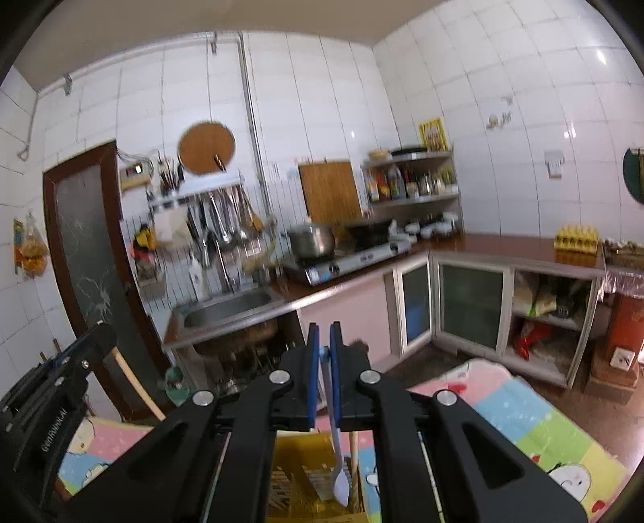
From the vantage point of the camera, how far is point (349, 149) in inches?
70.76

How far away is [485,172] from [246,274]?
1.81m

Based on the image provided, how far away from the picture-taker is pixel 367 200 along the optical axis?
191.0cm

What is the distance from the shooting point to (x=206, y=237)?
1133 mm

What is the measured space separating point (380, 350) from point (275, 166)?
136.2cm

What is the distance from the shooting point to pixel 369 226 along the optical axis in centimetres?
142.1

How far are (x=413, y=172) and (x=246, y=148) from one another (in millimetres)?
1278

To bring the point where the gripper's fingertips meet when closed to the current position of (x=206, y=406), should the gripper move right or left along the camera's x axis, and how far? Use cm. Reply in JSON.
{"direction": "left", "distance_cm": 3.6}

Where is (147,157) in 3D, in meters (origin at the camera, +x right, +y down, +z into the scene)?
(-1.060, -0.641, 1.117)

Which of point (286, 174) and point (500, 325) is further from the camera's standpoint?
point (286, 174)

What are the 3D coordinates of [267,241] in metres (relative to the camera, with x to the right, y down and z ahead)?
(-0.347, -0.140, 1.539)

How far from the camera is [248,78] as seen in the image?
132.3 centimetres

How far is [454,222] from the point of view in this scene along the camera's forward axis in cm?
168.2

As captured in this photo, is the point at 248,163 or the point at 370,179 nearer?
the point at 248,163

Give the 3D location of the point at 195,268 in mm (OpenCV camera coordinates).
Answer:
(-742, 25, 1311)

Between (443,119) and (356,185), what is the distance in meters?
0.93

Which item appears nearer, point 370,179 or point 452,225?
point 452,225

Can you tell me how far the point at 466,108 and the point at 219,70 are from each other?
1.81 m

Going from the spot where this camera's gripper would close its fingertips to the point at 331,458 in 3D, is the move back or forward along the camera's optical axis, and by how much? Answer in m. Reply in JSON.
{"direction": "forward", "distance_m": 0.074}

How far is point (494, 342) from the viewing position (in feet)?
3.82

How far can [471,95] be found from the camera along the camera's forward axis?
1262 mm

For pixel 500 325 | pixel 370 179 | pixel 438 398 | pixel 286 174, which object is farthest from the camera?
pixel 370 179

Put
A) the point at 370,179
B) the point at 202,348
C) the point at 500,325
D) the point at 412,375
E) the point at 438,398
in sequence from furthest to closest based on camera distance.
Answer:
the point at 370,179 → the point at 412,375 → the point at 500,325 → the point at 202,348 → the point at 438,398

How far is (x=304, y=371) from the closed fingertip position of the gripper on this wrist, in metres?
0.05

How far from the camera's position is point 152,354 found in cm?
126.7

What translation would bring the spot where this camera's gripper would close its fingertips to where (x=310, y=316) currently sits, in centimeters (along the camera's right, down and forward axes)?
(-5.9, 20.7, 102.2)

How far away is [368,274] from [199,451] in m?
1.24
